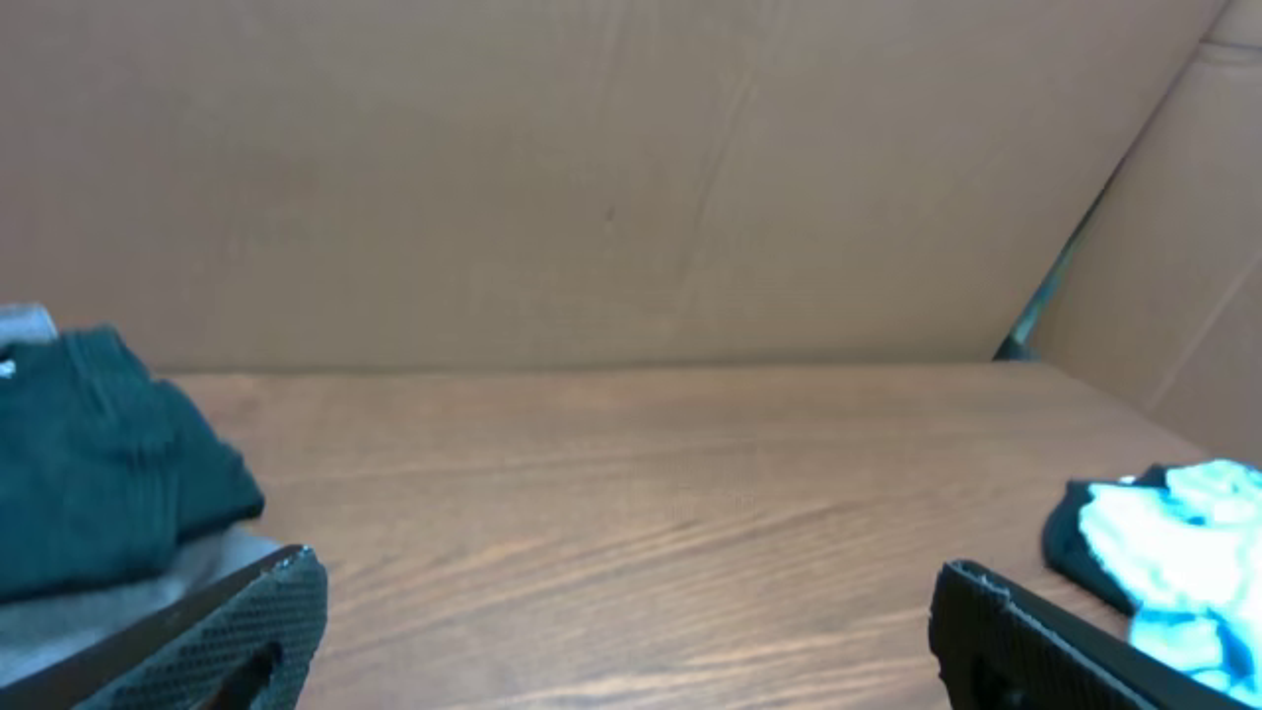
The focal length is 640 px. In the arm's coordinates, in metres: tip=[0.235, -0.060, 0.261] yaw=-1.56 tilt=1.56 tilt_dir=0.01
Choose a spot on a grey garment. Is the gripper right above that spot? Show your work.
Grey garment: pixel (50, 624)
Going straight down, the gripper lands: below the picture
Offset right in the picture ~ -0.207 m
Offset up in the picture ~ 0.114 m
Picture right, in the arm's axes = (cos(yaw), sin(yaw)) = (cos(-1.56), sin(-1.56)) = (0.011, -1.000)
Picture up, in the arm's axes = (-sin(yaw), cos(yaw)) = (1.000, 0.011)
Move = offset right * picture right + offset up * picture up = -0.207 * (0.011, -1.000) + 0.114 * (1.000, 0.011) = (0.112, 0.208) m
New position = tip + move = (0.235, -0.060) + (0.112, 0.208) = (0.347, 0.148) m
Distance to move = sqrt(0.112**2 + 0.208**2) = 0.236 m
Lined up (within 0.02 m)? 0.236 >= 0.02, so no
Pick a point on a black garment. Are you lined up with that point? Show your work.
Black garment: pixel (125, 482)
Going straight down, the gripper lands: below the picture
Offset right in the picture ~ -0.200 m
Offset up in the picture ~ 0.156 m
Picture right, in the arm's axes = (cos(yaw), sin(yaw)) = (cos(-1.56), sin(-1.56)) = (0.011, -1.000)
Picture up, in the arm's axes = (-sin(yaw), cos(yaw)) = (1.000, 0.011)
Move = offset right * picture right + offset up * picture up = -0.200 * (0.011, -1.000) + 0.156 * (1.000, 0.011) = (0.154, 0.202) m
New position = tip + move = (0.235, -0.060) + (0.154, 0.202) = (0.389, 0.142) m
Distance to move = sqrt(0.154**2 + 0.202**2) = 0.254 m
Lined up (within 0.02 m)? 0.254 >= 0.02, so no
